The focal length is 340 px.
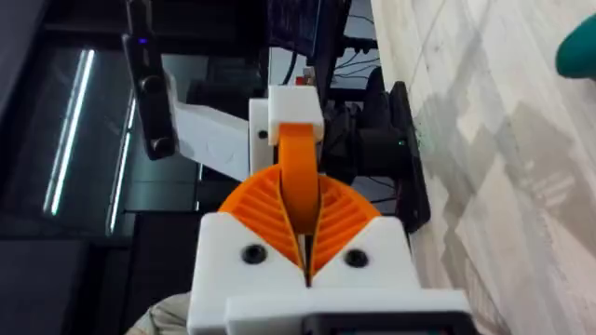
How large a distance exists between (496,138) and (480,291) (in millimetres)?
128

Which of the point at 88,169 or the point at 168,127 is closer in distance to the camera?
the point at 168,127

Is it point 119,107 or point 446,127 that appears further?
point 119,107

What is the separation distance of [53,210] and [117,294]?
1.213 meters

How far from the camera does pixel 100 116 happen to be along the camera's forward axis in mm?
2986

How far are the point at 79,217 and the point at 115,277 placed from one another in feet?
3.335

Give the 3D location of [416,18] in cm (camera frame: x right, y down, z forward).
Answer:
(14.5, -18.3, 43.1)

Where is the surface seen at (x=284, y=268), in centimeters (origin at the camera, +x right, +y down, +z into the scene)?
(-0.7, 4.1, 13.2)

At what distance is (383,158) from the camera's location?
0.416m

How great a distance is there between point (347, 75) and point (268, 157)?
2123 millimetres

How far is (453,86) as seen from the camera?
33.5 centimetres

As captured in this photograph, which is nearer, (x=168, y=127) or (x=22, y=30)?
(x=168, y=127)

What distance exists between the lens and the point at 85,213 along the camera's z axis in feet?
9.129

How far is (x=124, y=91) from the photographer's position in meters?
3.069

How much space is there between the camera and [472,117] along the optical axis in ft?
0.993

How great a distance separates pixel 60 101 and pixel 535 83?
11.215ft

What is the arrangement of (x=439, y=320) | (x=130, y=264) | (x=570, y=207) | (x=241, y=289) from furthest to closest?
(x=130, y=264) > (x=570, y=207) > (x=241, y=289) > (x=439, y=320)

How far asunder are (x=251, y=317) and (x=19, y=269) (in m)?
2.419

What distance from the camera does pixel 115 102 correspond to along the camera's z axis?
3031 mm

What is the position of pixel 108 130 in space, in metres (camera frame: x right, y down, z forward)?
(-1.691, -0.276, 2.971)

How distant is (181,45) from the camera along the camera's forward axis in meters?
2.827

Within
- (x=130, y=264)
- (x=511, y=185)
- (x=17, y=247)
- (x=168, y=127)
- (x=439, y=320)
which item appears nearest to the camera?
(x=439, y=320)

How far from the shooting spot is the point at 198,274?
12.8 centimetres
